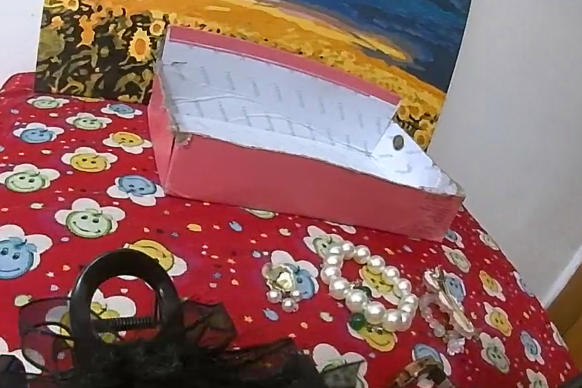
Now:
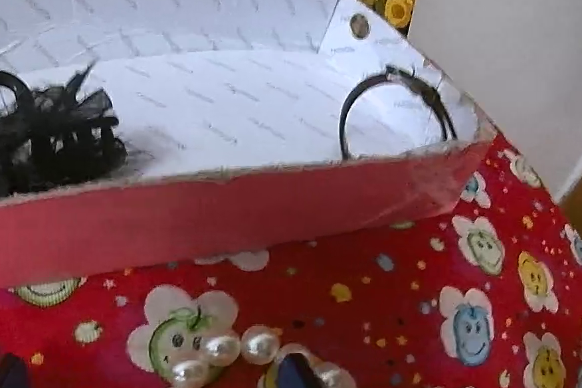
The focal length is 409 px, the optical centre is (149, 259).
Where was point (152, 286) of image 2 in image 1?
[309, 224]
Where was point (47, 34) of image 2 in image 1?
[228, 99]
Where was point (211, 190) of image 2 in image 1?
[350, 178]
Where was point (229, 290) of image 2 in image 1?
[341, 236]
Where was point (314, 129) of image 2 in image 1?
hidden
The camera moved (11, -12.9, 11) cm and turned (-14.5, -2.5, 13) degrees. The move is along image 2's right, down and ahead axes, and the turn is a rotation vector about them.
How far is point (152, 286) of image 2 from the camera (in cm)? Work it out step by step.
In image 1: (309, 224)
Lens distortion: too large to triangulate
Depth ≈ 14.6 cm
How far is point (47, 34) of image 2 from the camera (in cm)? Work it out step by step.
In image 1: (228, 99)
Lens distortion: too large to triangulate
Depth ≈ 21.8 cm
